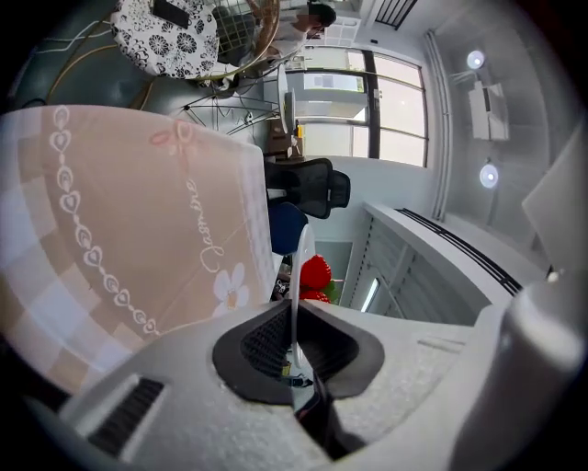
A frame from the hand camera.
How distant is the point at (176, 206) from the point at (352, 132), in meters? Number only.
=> 4.324
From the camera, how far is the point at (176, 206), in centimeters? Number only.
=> 15.3
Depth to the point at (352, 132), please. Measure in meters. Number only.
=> 3.104
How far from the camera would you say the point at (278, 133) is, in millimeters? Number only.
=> 2542
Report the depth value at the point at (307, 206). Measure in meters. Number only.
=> 1.185
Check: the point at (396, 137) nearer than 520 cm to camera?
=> yes
